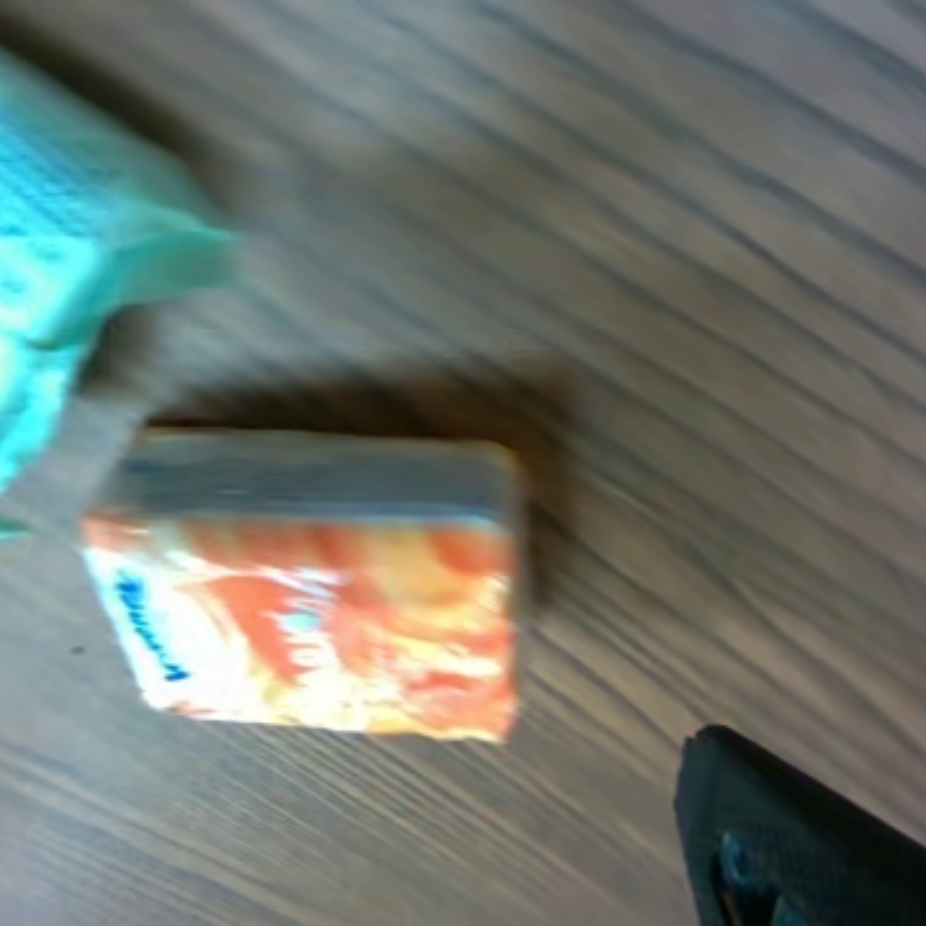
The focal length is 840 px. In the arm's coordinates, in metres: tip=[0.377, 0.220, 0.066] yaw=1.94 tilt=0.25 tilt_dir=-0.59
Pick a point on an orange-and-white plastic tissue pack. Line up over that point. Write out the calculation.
Orange-and-white plastic tissue pack: pixel (307, 554)
Going straight down, the gripper lands at: (406, 530)
Offset right in the image ≈ -0.016 m
Offset up in the image ≈ -0.006 m
Image right, in the arm's axes = (cos(yaw), sin(yaw)) = (cos(1.94), sin(1.94)) = (-0.361, 0.933)
Image up, in the arm's axes = (-sin(yaw), cos(yaw)) = (-0.933, -0.361)
Move = offset right * image right + offset up * image up = -0.016 * (-0.361, 0.933) + (-0.006) * (-0.933, -0.361) = (0.011, -0.013) m
Goal = tip + move = (0.377, 0.220) + (0.011, -0.013) = (0.388, 0.207) m
Distance to move = sqrt(0.011^2 + (-0.013)^2) = 0.017 m
Lined up already (within 0.02 m)? 0.017 < 0.02, so yes
